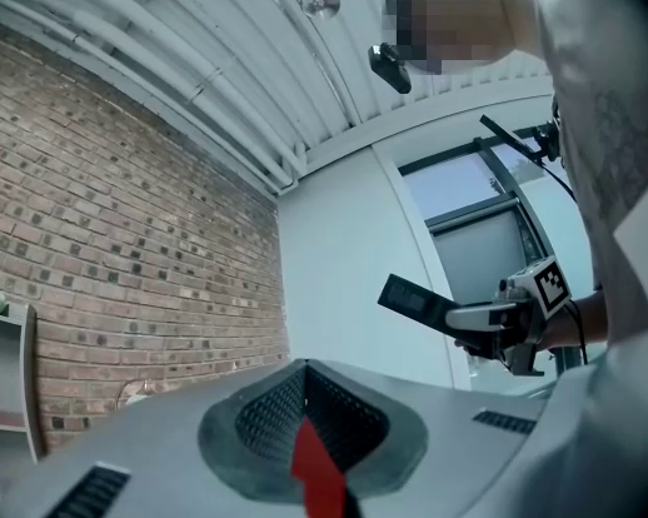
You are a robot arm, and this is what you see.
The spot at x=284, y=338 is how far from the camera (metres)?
That's 1.331 metres.
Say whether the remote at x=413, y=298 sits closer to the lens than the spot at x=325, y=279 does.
yes
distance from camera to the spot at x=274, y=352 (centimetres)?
It's about 117.7 centimetres away.
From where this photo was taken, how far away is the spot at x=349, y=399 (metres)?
The spot at x=349, y=399 sits about 0.069 metres away.
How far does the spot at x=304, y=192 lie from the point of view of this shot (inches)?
70.1 inches or so.
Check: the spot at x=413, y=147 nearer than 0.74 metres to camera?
no
